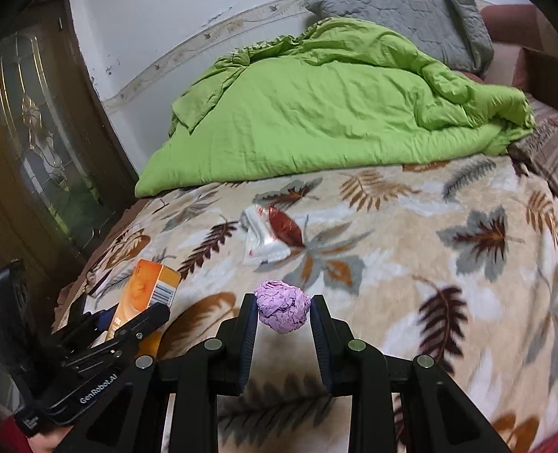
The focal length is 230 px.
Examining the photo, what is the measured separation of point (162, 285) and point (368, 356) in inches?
6.67

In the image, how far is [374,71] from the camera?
0.499 meters

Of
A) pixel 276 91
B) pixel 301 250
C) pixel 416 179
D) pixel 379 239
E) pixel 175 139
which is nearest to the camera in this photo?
pixel 379 239

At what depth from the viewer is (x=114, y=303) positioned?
1.152 ft

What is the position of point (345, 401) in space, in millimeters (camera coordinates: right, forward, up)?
(57, 150, -150)

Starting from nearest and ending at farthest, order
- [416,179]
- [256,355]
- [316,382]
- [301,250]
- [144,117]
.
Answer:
1. [316,382]
2. [256,355]
3. [301,250]
4. [416,179]
5. [144,117]

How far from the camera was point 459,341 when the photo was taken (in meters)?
0.146

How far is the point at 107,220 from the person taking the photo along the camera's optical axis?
0.946 metres

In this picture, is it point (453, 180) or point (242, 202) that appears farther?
point (242, 202)

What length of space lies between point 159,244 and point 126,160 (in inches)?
36.08

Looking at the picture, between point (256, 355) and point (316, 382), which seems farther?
point (256, 355)

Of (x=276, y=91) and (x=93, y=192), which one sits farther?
(x=93, y=192)

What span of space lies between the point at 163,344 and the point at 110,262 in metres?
0.379

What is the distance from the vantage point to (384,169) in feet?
1.432

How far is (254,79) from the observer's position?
0.597 meters

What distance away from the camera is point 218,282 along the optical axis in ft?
1.072

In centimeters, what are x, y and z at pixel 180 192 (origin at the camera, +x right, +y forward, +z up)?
(-30.4, 66.4, 10.9)

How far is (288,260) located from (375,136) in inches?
14.11

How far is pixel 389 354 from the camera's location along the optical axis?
17.1cm

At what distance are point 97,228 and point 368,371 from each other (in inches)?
49.19

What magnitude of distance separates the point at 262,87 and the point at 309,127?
0.205 meters

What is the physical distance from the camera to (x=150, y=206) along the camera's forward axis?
2.237 feet

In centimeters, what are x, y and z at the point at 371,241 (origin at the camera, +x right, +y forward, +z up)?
(12.4, 29.5, -1.9)
